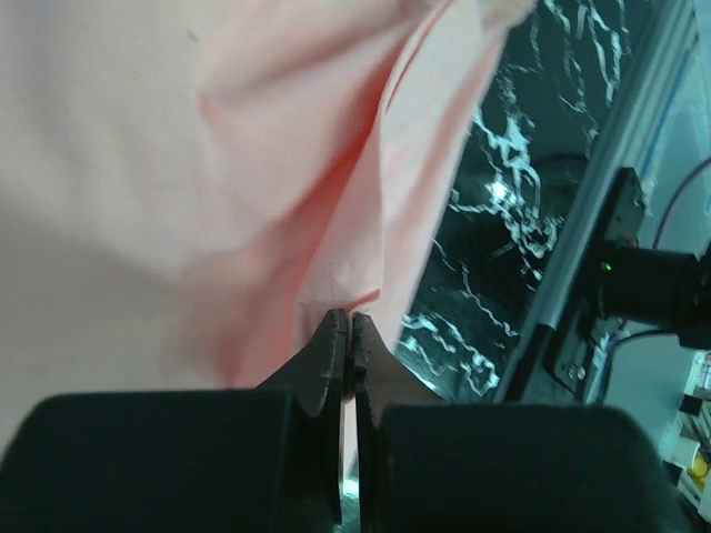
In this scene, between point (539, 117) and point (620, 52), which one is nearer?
point (539, 117)

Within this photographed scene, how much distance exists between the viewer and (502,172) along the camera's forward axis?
270 mm

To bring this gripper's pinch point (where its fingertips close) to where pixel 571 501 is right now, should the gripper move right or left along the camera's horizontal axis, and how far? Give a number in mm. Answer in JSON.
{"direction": "right", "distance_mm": 16}

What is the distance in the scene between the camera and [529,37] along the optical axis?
26.7 centimetres

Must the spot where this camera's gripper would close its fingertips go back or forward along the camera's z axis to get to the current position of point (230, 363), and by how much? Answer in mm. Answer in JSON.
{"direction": "forward", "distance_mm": 20}

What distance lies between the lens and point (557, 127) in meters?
0.30

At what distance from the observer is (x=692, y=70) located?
18.28 inches

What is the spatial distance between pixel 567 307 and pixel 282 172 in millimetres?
279

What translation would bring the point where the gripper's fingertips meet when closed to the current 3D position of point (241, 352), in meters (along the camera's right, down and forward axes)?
(-0.044, 0.013, 0.022)

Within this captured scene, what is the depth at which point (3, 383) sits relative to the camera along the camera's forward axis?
0.12 meters

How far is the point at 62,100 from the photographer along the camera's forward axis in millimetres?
123

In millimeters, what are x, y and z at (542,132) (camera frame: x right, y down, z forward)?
(126, -94, 293)

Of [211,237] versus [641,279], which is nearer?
[211,237]

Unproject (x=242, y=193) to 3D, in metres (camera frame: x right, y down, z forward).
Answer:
(-0.043, -0.029, 0.162)

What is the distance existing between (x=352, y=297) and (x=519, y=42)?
203 mm

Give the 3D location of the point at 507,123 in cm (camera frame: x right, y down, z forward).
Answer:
(9.3, -9.1, 26.6)

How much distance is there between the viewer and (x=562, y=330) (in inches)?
13.68

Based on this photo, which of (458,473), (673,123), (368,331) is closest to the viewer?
(458,473)

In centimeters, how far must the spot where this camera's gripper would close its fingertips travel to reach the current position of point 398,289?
7.3

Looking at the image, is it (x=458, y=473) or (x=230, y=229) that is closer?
(x=458, y=473)

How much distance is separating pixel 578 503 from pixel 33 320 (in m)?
0.15

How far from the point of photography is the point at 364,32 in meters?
0.18

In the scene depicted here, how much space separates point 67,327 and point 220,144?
0.254 ft

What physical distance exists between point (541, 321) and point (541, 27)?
0.700 feet

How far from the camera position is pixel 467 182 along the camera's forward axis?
24.9 cm

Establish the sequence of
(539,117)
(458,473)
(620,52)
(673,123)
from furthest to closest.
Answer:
(673,123) > (620,52) > (539,117) > (458,473)

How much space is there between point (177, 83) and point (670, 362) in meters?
0.70
